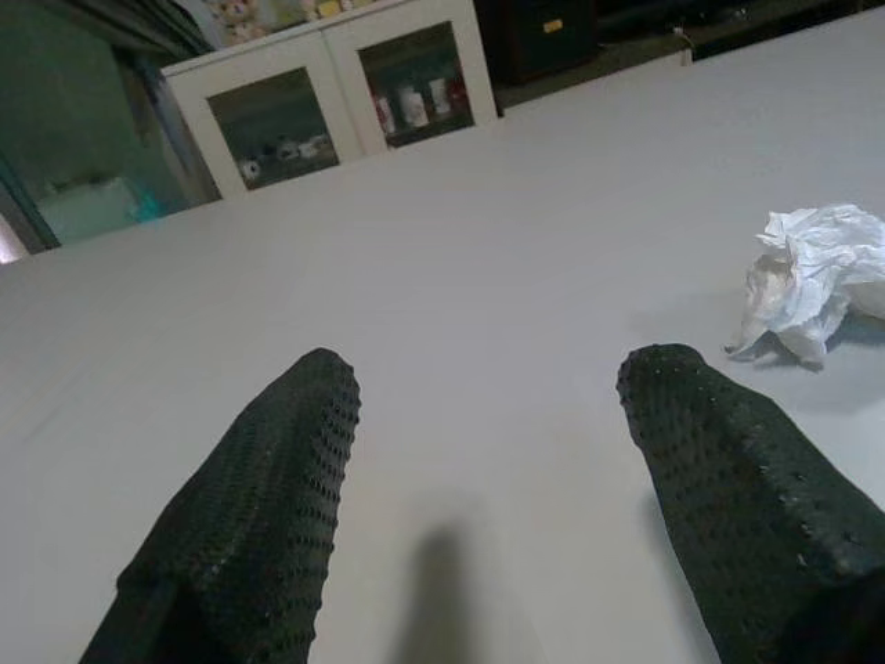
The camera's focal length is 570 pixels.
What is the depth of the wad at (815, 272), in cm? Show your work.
Real size ≈ 4.7 cm
Opposite edges: (800, 359), (827, 207)
Apparent size = √((827 − 800)² + (359 − 207)²) = 154 px
Distance = focal length × real size / apparent size = 570 × 4.7 / 154 = 17.4 cm
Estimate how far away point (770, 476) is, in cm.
6.3
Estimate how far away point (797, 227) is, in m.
0.17
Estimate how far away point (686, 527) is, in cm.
8.2
